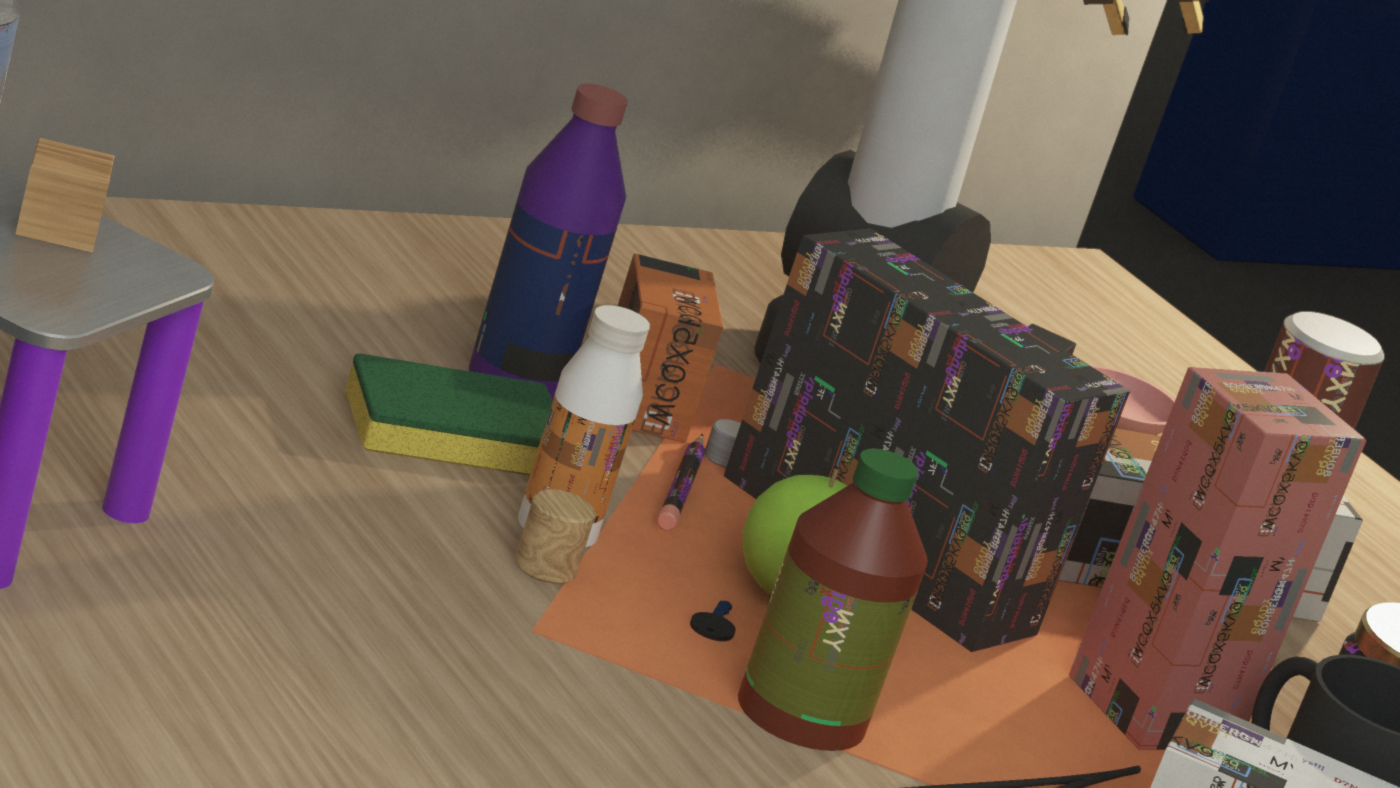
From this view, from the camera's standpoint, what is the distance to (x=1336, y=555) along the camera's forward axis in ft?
6.36

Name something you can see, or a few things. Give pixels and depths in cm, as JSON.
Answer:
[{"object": "bottle", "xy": [592, 415], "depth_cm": 172.6}, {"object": "cylinder", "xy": [554, 536], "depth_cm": 170.4}]

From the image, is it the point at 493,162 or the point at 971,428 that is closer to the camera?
the point at 971,428

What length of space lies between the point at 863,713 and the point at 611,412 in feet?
0.71

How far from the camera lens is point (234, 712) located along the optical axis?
151.1cm

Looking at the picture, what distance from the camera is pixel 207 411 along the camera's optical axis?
1782 millimetres

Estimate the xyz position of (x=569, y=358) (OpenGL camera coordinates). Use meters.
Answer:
(-0.076, 0.021, -1.915)

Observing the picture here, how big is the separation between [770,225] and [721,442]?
0.46m

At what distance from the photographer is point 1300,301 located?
478.7 cm

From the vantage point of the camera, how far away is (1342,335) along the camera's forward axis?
2.06 m

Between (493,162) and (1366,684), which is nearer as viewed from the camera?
(1366,684)

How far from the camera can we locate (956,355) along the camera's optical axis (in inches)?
69.75

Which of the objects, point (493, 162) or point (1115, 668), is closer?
point (1115, 668)

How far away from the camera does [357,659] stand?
158.8 centimetres

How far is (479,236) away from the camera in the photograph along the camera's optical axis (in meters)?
2.12

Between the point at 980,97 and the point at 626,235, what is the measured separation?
0.33 m

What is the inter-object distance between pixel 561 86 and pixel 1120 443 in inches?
19.14

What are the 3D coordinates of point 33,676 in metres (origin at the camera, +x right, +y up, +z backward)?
(-0.303, -0.128, -1.489)
